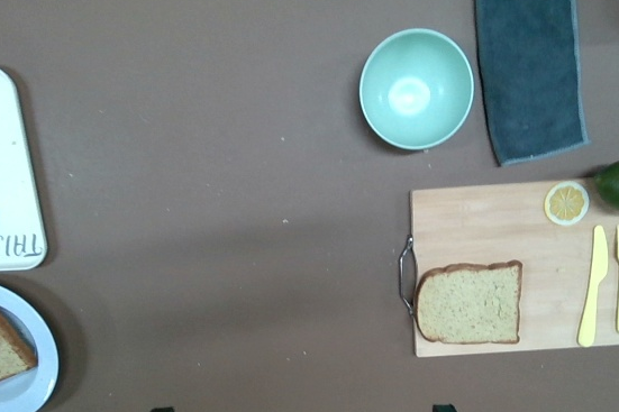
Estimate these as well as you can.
Which side border of the image, right or left, has more space between it and the metal handle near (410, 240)? Answer in JSON.
=> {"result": "left"}
Pulling the plate near (12, 399) to centre it in the picture: is the leading edge its left or right side? Answer in JSON.
=> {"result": "right"}
After spinning the image a full circle, would the plate near (12, 399) lie right or left of centre? Answer in JSON.
=> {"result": "left"}
